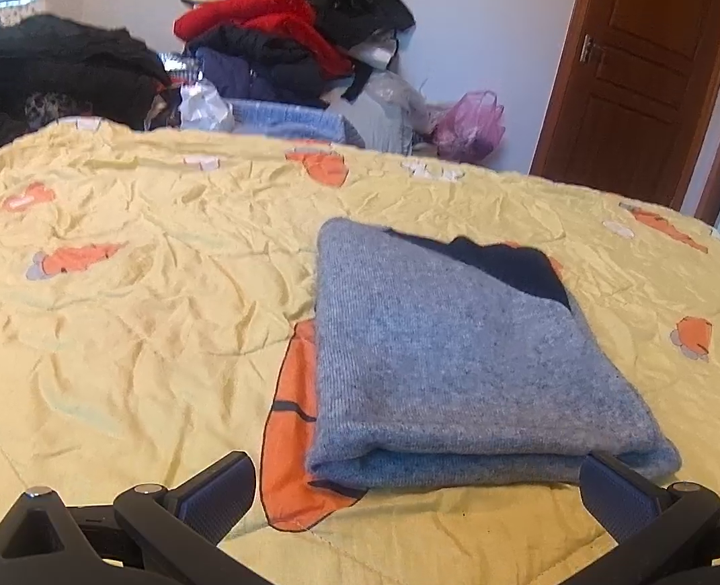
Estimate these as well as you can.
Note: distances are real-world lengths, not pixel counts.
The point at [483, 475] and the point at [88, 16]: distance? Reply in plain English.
Estimated: 3.21 m.
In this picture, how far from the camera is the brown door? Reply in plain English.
That's 2.03 m.
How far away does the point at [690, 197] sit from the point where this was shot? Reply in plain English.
Around 2.34 m.
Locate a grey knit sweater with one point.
[458, 372]
